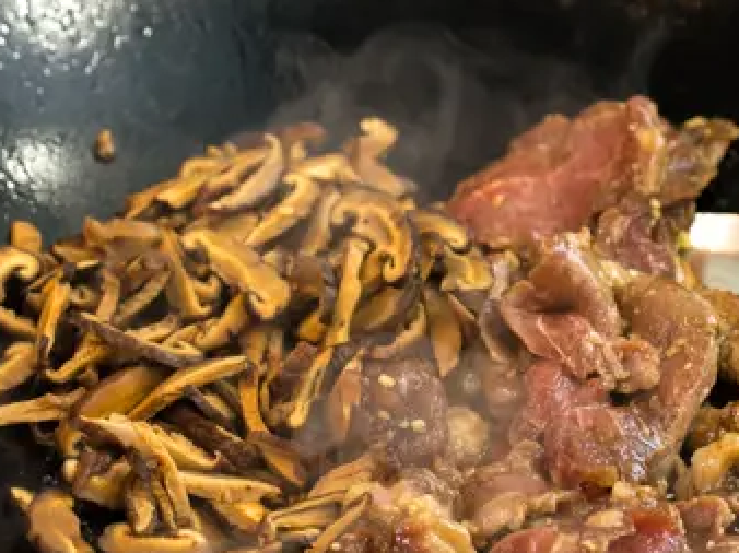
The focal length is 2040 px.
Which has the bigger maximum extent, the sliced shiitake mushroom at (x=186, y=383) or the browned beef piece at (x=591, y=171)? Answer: the browned beef piece
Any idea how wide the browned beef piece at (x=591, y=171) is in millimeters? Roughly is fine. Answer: 55 millimeters
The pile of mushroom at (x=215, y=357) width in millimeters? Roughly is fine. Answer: 162 millimeters
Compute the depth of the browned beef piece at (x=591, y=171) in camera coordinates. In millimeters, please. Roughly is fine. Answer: 739 millimeters
